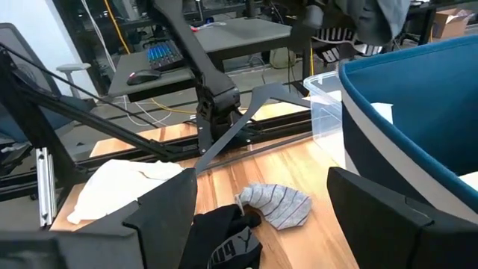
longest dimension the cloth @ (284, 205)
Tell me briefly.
Roughly 104 millimetres at its longest.

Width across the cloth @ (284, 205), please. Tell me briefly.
The cloth @ (284, 205): about 63 millimetres.

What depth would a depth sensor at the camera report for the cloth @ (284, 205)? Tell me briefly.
Approximately 400 millimetres.

